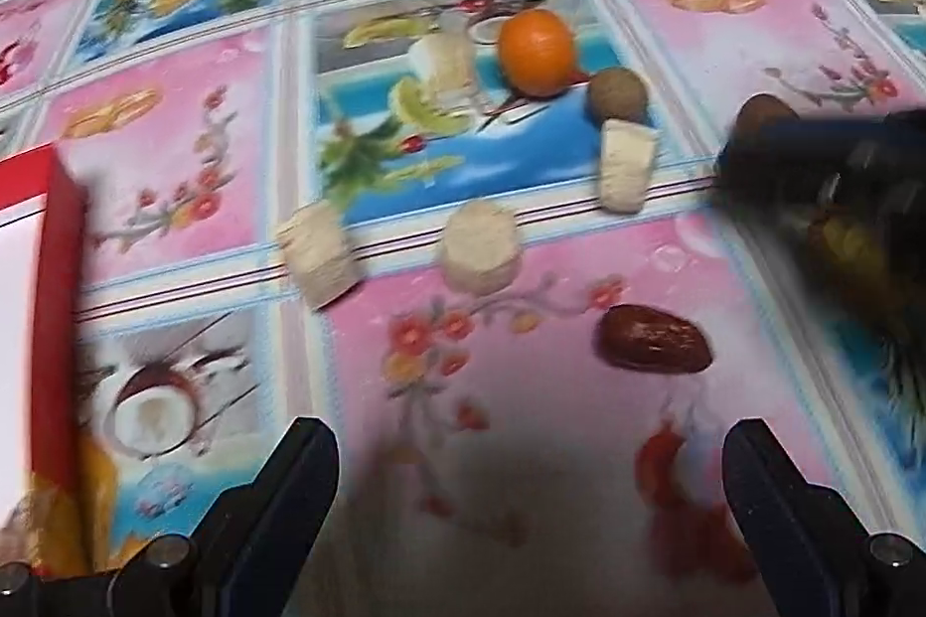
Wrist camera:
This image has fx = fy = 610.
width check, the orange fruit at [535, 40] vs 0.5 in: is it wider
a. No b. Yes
b
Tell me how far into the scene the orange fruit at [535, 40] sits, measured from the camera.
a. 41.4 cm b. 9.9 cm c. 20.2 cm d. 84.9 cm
c
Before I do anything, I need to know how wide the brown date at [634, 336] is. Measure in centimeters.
1.7 cm
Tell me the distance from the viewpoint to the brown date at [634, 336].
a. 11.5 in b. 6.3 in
b
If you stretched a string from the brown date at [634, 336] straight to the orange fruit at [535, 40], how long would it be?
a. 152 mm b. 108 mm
b
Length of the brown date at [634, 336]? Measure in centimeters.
3.1 cm
